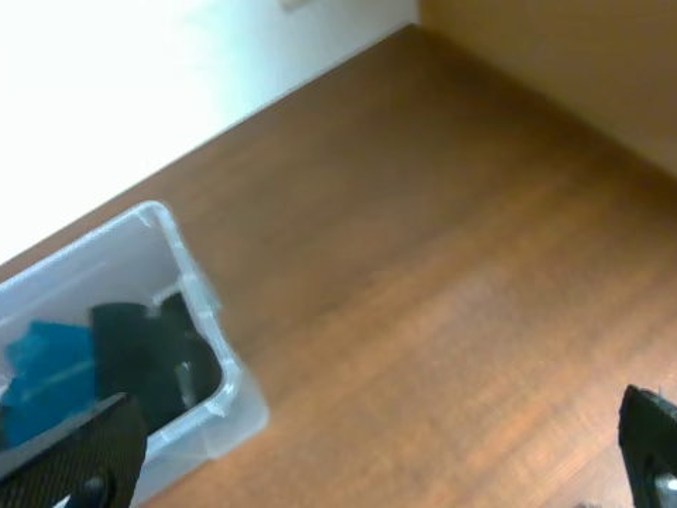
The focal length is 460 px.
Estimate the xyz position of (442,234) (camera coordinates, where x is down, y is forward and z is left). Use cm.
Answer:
(-2.4, 57.9, -13.3)

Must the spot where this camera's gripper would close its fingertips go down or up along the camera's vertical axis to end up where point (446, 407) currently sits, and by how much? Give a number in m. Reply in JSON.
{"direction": "down", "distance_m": 0.123}

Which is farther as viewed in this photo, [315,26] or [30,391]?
[315,26]

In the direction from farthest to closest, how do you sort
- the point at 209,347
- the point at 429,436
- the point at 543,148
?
1. the point at 543,148
2. the point at 209,347
3. the point at 429,436

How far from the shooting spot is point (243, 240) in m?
0.66

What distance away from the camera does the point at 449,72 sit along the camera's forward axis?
74.9 cm

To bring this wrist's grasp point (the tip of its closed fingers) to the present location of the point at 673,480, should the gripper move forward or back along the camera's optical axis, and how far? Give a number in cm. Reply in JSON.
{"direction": "back", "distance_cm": 2.2}

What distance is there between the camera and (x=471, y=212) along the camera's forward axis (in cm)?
58.7

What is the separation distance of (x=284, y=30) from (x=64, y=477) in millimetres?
797

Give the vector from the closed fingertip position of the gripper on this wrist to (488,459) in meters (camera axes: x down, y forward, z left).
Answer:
(0.162, 0.335, -0.139)

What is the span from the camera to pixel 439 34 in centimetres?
81.5

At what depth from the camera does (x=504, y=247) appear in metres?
0.55

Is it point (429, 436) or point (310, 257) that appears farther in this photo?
point (310, 257)

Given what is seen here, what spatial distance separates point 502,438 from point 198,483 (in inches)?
12.51

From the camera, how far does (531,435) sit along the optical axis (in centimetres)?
43.1

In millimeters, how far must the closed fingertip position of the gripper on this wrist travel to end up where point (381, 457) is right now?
400

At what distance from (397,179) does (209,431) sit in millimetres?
403

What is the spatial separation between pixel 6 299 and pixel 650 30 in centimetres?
78.6

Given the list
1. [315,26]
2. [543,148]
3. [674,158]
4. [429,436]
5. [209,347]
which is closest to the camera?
[429,436]

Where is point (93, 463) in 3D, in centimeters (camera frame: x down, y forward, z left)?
(3.4, 7.6, 4.0)

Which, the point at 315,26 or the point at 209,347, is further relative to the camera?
the point at 315,26

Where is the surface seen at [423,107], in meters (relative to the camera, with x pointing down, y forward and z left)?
(-0.231, 0.718, -0.136)

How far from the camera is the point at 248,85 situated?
78.6cm

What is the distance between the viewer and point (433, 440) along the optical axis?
17.76 inches

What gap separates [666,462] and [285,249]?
573mm

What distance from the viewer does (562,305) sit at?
491mm

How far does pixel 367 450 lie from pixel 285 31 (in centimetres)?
65.0
